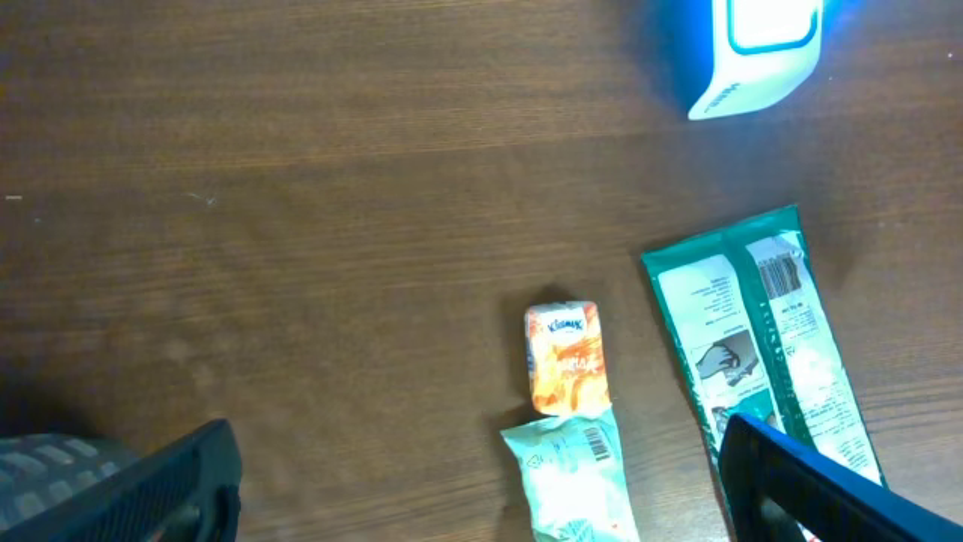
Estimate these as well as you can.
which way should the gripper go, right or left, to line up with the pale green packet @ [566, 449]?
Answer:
Right
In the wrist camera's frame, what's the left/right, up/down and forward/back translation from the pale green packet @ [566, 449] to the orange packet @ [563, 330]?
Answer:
Left by 0.0 centimeters, up by 8.0 centimeters, forward by 1.2 centimeters
